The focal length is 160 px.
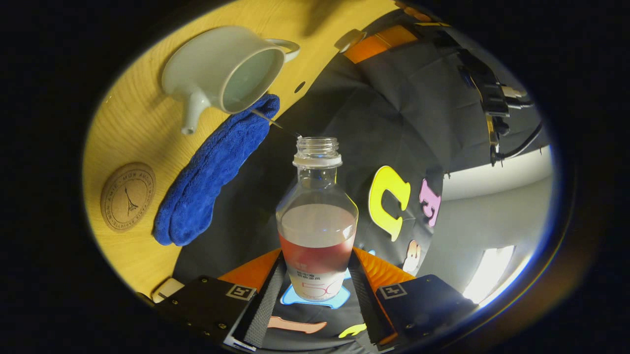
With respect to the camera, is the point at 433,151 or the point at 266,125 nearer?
the point at 266,125

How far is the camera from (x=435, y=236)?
1.591 metres

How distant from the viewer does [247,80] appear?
92 millimetres

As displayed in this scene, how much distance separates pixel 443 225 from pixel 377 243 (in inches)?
77.24

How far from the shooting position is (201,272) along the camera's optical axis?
0.286 metres

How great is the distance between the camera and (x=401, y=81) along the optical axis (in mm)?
599

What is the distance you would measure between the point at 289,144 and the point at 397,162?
1.769ft

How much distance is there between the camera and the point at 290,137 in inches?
20.64

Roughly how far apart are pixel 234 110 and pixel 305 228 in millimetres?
99

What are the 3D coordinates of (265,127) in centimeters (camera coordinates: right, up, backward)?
(-11.7, 14.2, -33.6)

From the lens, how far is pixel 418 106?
2.187ft

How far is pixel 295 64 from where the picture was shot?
0.255m

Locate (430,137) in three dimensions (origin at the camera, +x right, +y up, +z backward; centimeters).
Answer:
(70.2, 30.0, -74.2)

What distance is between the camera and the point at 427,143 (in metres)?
0.743

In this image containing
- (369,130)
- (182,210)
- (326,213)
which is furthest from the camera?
(369,130)

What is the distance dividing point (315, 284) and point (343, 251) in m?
0.045

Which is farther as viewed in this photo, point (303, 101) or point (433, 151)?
point (433, 151)
